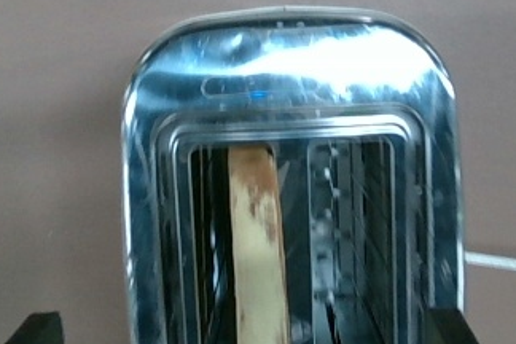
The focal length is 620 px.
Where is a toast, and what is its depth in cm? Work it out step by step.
Pixel: (255, 293)
Edge pixels: (235, 281), (285, 279)
Span in the image = √((285 − 235)² + (281 − 279)²) = 50 px
Physical span ≈ 2.3 cm
Depth = focal length × physical span ÷ span in the image = 620 × 2.3 ÷ 50 = 28.5 cm
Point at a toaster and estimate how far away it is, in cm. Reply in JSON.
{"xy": [293, 94], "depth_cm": 26.7}
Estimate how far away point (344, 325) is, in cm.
36.4
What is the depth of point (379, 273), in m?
0.32
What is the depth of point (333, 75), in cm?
26.7
